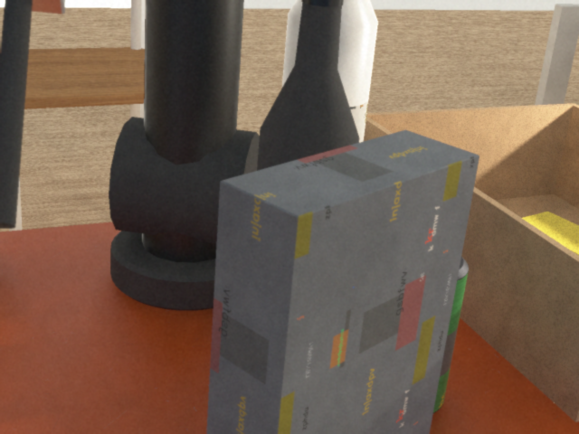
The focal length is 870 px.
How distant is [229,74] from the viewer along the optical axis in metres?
0.721

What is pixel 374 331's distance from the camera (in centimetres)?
50.7

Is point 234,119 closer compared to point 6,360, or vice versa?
point 6,360

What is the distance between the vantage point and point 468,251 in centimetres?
77.3

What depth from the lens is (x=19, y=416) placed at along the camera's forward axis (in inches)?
24.14

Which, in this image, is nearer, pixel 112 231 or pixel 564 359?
pixel 564 359

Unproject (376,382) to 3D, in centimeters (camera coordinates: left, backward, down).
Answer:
(-5.3, -53.0, 10.1)

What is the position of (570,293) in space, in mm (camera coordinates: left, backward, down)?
(-212, -654, 58)

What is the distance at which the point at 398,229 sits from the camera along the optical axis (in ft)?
1.599

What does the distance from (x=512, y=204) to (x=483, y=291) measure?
0.324 m

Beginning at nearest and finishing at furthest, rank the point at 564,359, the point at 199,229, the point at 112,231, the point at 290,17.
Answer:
the point at 564,359, the point at 199,229, the point at 290,17, the point at 112,231

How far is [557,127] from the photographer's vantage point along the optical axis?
3.468 ft

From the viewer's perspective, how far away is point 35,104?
1.852 m

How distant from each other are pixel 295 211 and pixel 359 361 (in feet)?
0.413

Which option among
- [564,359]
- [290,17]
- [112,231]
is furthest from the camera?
[112,231]

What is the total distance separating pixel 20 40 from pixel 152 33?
16.02 inches

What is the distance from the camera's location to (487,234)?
2.443 ft

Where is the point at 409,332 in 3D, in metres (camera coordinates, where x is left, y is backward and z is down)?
(-0.074, -0.538, 0.072)

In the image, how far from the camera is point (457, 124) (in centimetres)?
99.5

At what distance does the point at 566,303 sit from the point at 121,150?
0.385 m

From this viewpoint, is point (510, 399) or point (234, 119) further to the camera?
point (234, 119)

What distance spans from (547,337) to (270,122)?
0.277 meters

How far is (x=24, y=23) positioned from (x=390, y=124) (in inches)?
26.86
